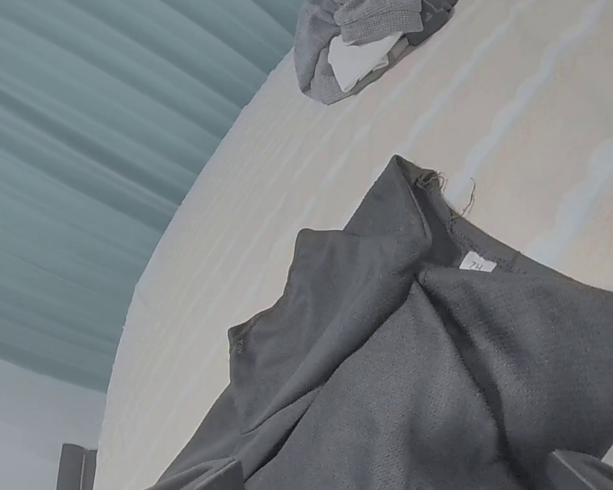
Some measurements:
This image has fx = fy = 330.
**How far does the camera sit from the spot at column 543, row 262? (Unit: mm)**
about 119 mm

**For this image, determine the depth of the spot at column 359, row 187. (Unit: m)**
about 0.271 m

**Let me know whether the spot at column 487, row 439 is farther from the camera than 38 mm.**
yep

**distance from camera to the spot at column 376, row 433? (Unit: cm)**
about 13.2 cm

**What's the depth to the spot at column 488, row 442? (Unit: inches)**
about 3.6 in

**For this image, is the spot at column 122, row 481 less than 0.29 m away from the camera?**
nope

